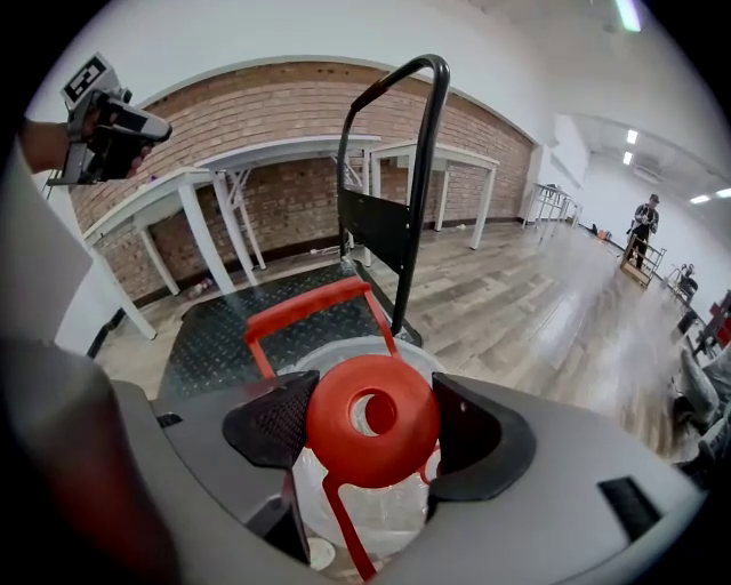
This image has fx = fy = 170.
Operator: Which of the two, the cap @ (342,445) or the spot at pixel (342,309), is further from the camera?
Robot: spot at pixel (342,309)
Operator: From this vantage point, how far off is the spot at pixel (499,217)? [cm] Just the number.
Robot: 211.7
Operator: How far from the camera would you say the spot at pixel (527,210) is? [cm] Just the number.
Robot: 212.4
Operator: How far off is the spot at pixel (251,312) from whoever took this picture? [cm] Just the number.
Robot: 56.7
